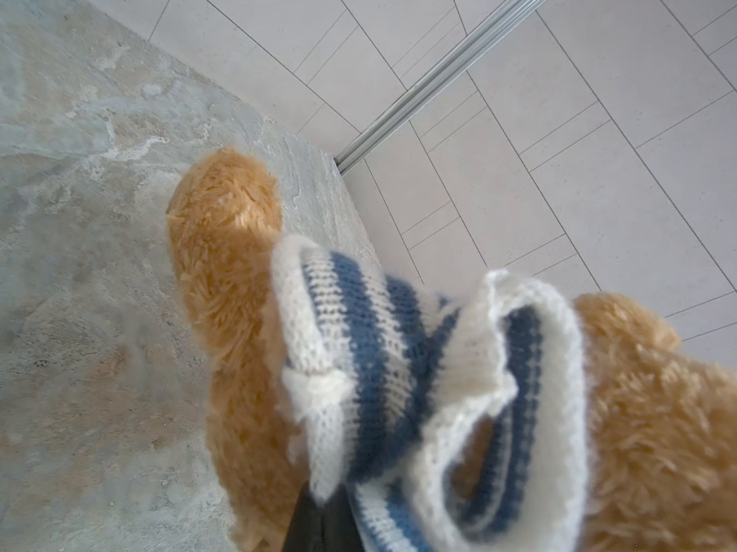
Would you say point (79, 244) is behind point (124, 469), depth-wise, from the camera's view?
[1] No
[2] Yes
2
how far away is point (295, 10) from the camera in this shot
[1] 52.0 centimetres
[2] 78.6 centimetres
1
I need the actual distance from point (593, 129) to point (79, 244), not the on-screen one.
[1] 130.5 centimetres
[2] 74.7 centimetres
2
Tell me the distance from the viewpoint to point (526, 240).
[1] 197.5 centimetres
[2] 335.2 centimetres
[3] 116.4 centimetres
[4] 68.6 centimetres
4
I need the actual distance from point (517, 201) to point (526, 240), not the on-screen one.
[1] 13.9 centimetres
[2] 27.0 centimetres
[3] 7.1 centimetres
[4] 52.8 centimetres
3
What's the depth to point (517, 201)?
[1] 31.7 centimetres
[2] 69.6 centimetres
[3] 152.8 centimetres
2
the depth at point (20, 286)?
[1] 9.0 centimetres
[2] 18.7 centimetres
2
